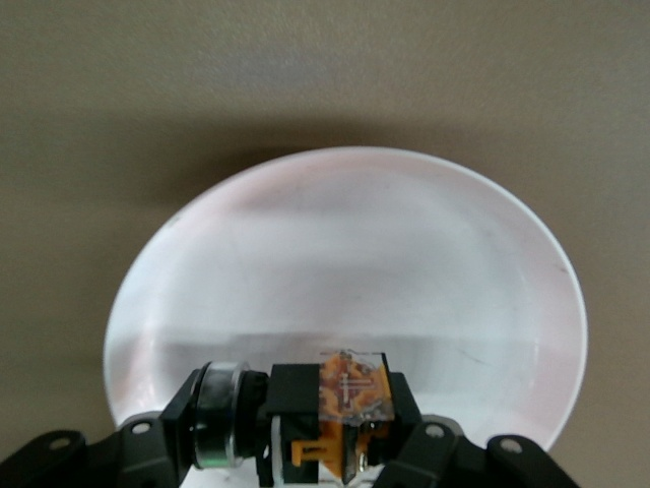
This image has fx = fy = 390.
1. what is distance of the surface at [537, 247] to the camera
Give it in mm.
145
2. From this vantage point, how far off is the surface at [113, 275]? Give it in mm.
156
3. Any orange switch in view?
yes
